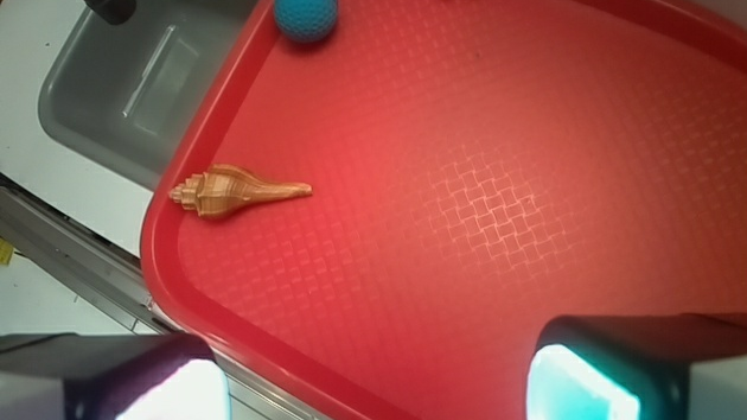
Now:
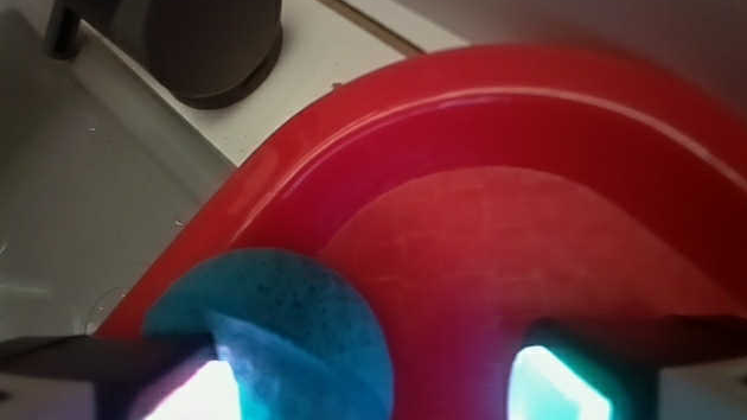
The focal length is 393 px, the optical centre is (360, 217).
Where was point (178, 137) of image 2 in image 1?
out of view
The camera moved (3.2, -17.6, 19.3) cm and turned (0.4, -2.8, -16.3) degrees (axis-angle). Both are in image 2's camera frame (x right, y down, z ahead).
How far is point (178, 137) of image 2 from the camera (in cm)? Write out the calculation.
Match in image 1: out of view, so can't triangulate
Depth by eye: about 9.7 cm
